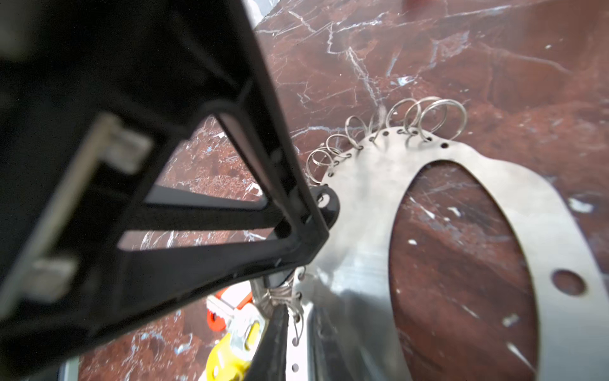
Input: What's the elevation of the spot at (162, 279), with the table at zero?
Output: 92 mm
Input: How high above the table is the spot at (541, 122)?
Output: 0 mm
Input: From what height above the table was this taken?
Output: 122 mm
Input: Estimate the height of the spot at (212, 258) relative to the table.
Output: 82 mm
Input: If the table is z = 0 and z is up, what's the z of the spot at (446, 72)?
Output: 0 mm
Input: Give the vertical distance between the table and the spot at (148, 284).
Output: 94 mm
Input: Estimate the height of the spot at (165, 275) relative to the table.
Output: 91 mm
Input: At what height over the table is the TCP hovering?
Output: 27 mm
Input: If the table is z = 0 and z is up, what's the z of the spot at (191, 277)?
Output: 87 mm
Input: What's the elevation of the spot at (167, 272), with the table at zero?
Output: 91 mm
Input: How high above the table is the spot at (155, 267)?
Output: 93 mm
